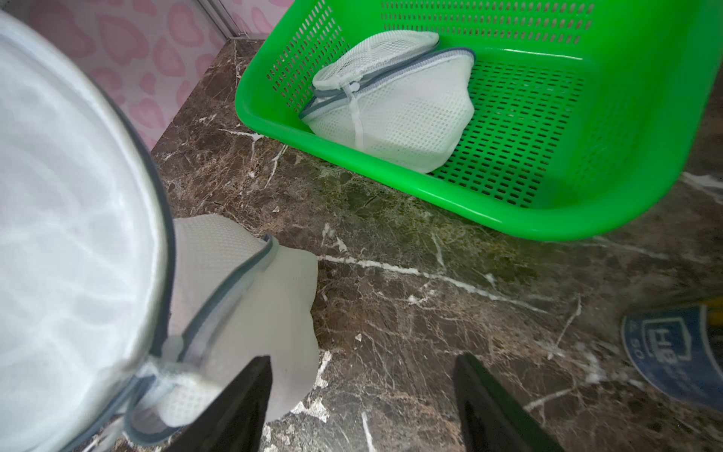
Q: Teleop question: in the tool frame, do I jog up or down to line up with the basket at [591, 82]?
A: up
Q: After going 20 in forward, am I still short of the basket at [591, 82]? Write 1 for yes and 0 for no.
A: 0
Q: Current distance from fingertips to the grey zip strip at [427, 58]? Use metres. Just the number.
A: 0.280
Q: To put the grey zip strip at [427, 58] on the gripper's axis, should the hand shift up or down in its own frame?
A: up
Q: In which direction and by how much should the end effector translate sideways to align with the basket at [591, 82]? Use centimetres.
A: right 23.1
